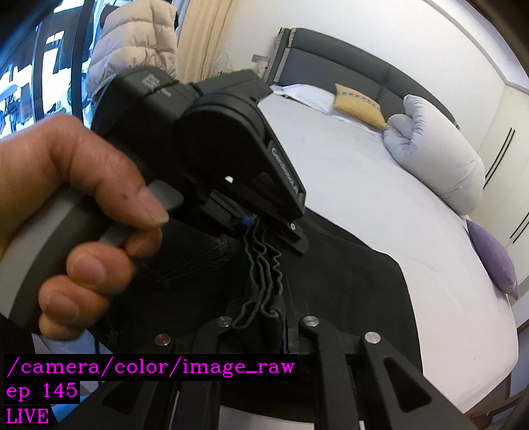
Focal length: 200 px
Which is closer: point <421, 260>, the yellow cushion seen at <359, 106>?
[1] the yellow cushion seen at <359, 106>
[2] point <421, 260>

2

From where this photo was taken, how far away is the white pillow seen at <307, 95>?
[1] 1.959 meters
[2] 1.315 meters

2

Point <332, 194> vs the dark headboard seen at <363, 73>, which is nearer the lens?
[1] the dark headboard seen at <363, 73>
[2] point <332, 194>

2

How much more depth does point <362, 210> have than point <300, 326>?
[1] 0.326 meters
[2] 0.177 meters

1

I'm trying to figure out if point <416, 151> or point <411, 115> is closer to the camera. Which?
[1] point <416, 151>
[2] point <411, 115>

1

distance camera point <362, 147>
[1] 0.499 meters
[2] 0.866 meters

2

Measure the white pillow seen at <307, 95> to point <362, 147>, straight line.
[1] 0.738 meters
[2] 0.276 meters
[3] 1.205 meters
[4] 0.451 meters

1

